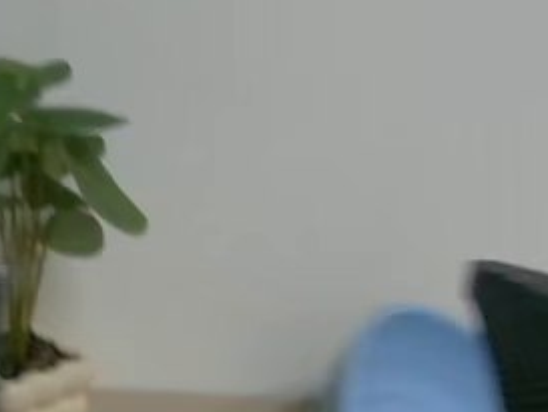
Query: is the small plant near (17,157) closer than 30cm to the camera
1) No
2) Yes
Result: 1
